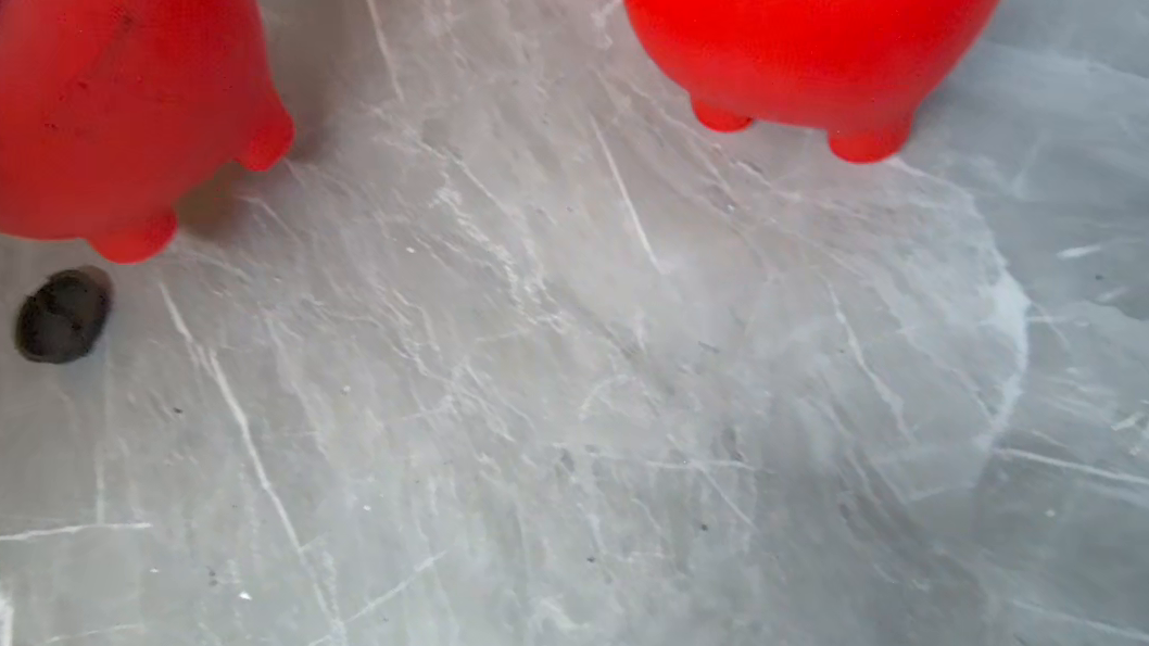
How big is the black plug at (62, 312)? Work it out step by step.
Actual span: about 3.8 cm
Edge pixels: (57, 363), (68, 270)
Span in the image = sqrt((68 - 57)^2 + (363 - 270)^2) = 94 px
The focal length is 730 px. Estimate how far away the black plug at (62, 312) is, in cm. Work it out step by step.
Depth = focal length * actual span / span in the image = 730 * 3.8 / 94 = 29.5 cm
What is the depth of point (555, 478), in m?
0.229
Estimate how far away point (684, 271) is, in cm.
24.3
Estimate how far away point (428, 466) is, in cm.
23.9
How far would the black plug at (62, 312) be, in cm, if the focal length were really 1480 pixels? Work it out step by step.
Depth = focal length * actual span / span in the image = 1480 * 3.8 / 94 = 59.8 cm
